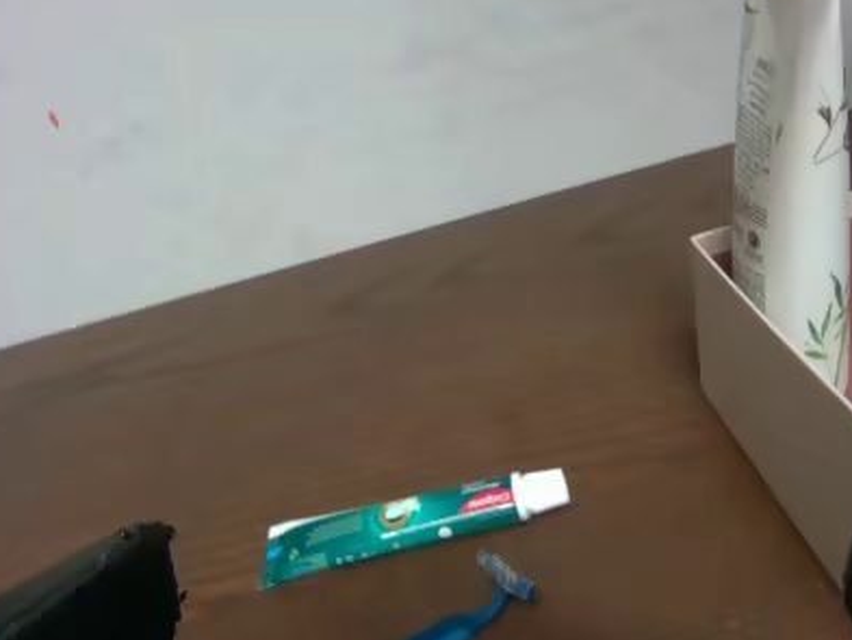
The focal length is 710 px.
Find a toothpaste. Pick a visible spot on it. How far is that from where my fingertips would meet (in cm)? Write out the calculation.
Where the fingertips would meet: pixel (490, 552), depth ≈ 9.5 cm
Toothpaste: pixel (417, 523), depth ≈ 31.5 cm
Ahead = object depth - fingertip depth = 31.5 - 9.5 = 22.0 cm
Right of the fingertips ≈ -3.5 cm
Down from the fingertips ≈ 6.5 cm
Distance = √(ahead² + right² + down²) = √(22.0² + (-3.5)² + 6.5²) = 23.2 cm
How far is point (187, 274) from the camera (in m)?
0.60
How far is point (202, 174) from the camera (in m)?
0.56
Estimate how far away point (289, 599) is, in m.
0.31
